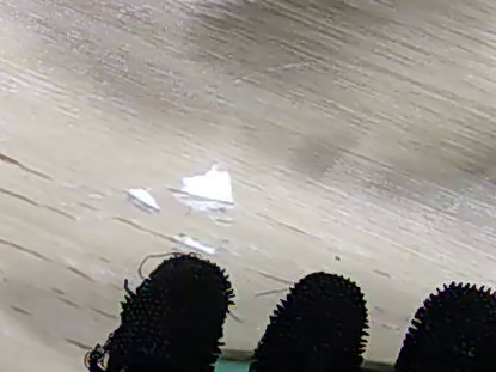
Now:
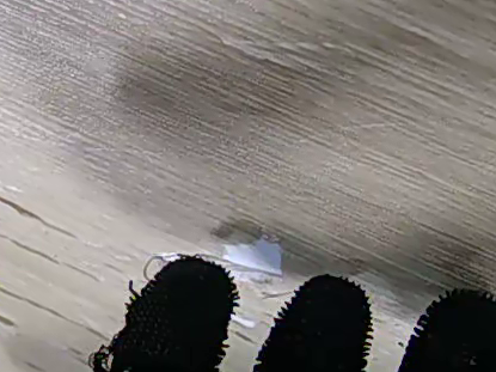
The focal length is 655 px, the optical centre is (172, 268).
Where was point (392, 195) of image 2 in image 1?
[315, 124]
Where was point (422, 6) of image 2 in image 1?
out of view
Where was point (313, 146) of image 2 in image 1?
[248, 85]
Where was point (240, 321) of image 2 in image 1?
[203, 248]
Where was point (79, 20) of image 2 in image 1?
out of view
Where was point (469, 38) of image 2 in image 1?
out of view
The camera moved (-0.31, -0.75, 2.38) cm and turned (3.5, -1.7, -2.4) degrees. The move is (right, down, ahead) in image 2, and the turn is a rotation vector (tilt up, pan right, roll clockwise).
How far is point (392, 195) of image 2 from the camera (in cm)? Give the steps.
In image 1: (315, 124)
Lens distortion: small
Without the rotation = (315, 124) rotated by (-3.5, 1.7, 2.4) degrees = (339, 171)
Disparity in x = 339 − 392 = -53 px
Pixels from centre = 339 − 172 = 167 px
Depth = (focal length × move right − pixels from centre × move ahead) ÷ disparity = (655 × (-0.31) − 167 × 2.38) ÷ (-53) = (-203.05 − 397.46) ÷ (-53) = -600.51 ÷ (-53) = 11.3 cm
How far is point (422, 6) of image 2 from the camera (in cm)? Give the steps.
In image 1: out of view, so can't triangulate
Depth ≈ 8.1 cm
